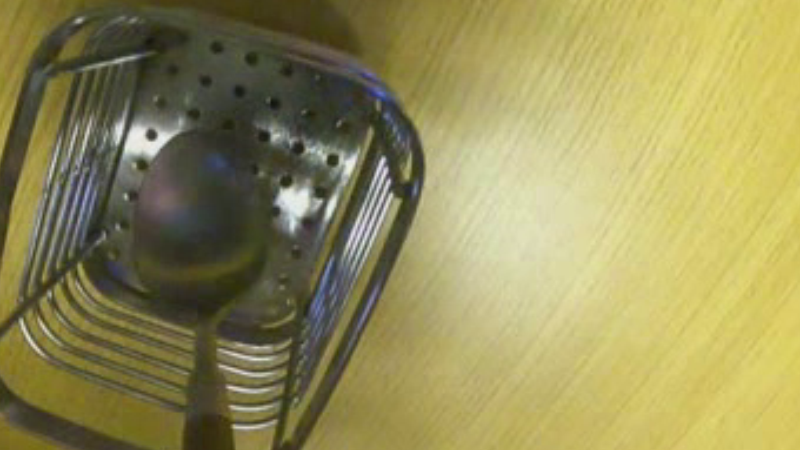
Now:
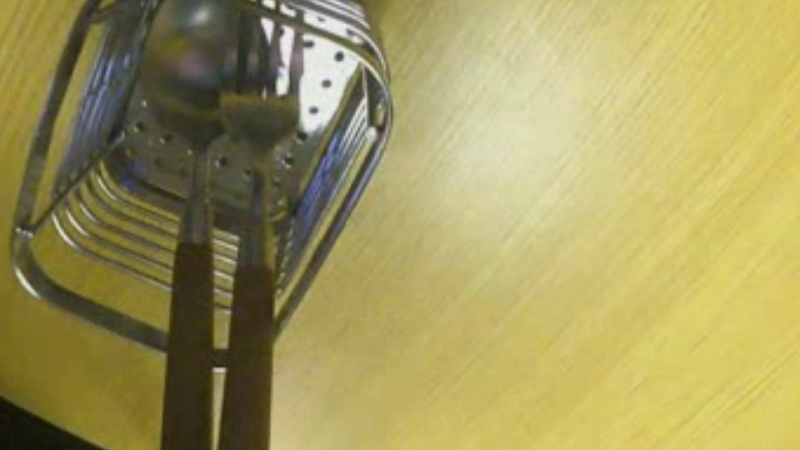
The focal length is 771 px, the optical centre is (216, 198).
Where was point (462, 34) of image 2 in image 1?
[478, 93]
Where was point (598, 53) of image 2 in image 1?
[630, 96]
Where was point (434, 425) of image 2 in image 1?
out of view
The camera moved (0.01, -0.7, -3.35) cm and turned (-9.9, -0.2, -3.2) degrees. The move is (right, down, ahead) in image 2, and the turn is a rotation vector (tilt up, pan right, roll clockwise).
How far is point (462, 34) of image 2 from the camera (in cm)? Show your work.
Same point in image 1: (478, 93)
Lens distortion: too large to triangulate
Estimated depth ≈ 23.5 cm
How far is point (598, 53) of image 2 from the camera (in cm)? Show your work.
Same point in image 1: (630, 96)
Lens distortion: too large to triangulate
Estimated depth ≈ 22.8 cm
